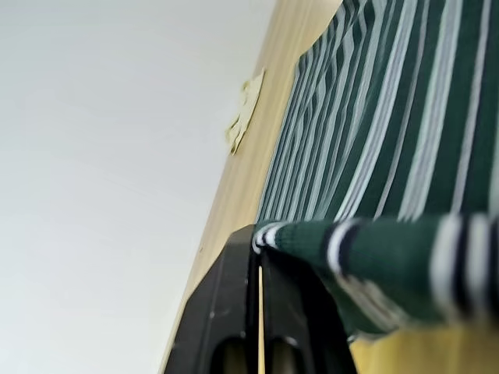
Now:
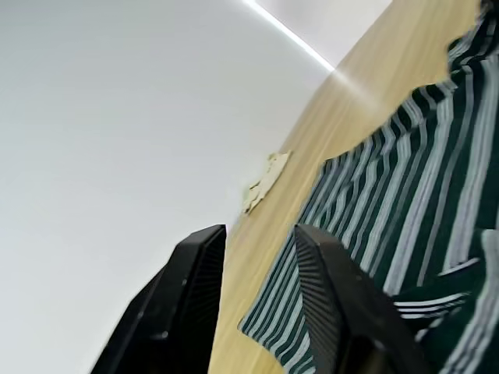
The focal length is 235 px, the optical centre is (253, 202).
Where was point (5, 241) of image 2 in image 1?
[4, 228]
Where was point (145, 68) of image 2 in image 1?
[81, 10]
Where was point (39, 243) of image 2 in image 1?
[38, 222]
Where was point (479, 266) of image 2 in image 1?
moved
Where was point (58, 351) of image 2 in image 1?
[93, 312]
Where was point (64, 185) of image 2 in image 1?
[40, 161]
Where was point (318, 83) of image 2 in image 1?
out of view
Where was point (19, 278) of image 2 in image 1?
[31, 259]
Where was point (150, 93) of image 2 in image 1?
[95, 37]
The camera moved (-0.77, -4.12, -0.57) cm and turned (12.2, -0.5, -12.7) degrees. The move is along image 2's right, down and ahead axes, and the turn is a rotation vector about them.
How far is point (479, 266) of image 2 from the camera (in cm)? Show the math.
In image 1: it moved, so can't triangulate
Depth by eye ≈ 11.9 cm
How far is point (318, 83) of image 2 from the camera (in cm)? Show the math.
In image 1: out of view, so can't triangulate
Depth by eye ≈ 88.2 cm
